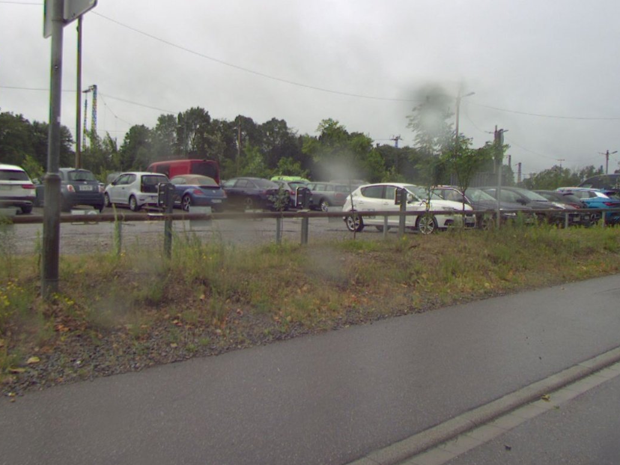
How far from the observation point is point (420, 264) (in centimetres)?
924

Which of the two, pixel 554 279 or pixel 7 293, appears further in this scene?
pixel 554 279

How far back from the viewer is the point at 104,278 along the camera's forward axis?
602 centimetres

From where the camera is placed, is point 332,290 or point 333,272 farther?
point 333,272

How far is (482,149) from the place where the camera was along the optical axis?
12614 mm

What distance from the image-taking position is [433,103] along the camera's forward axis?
12567mm

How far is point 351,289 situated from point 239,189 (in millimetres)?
18952

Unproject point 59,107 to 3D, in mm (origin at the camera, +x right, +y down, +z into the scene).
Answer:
(-2460, -1181, 5608)

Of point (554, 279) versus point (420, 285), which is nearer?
point (420, 285)

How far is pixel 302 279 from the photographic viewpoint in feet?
25.1

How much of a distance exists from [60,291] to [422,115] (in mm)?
9105

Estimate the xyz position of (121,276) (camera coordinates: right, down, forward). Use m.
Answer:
(-2.01, 0.45, 6.21)

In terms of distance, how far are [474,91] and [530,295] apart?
127 ft

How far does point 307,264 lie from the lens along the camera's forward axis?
832cm

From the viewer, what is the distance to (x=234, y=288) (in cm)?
701

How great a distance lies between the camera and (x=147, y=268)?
21.3 feet

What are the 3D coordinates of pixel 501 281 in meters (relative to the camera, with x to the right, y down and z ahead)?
(2.83, 0.69, 9.27)

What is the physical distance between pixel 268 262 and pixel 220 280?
1.21 metres

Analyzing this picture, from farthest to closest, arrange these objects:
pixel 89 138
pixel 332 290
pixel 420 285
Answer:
pixel 89 138, pixel 420 285, pixel 332 290

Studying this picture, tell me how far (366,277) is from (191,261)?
2.41 metres

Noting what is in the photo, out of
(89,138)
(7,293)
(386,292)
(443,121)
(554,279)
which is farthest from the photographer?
(89,138)

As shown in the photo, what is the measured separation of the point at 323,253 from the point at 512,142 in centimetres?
672

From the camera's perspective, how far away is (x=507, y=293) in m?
8.73
